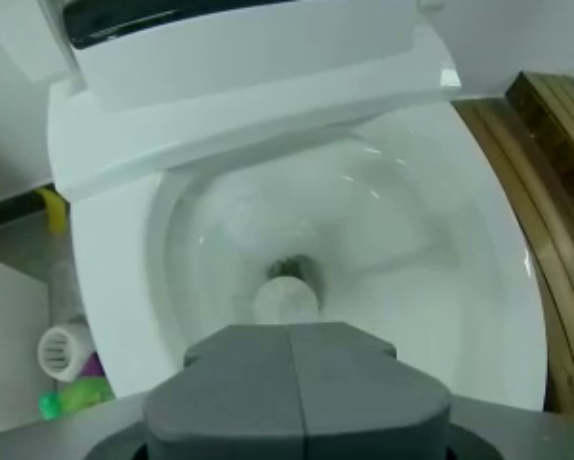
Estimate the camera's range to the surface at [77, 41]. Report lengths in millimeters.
159 millimeters or so.
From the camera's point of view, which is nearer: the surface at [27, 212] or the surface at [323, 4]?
The surface at [323, 4] is closest.
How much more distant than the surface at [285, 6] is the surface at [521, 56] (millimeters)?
About 404 millimeters.
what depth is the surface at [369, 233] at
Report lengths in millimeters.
390 millimeters.
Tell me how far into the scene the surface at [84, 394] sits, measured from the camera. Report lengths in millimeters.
375 millimeters from the camera.
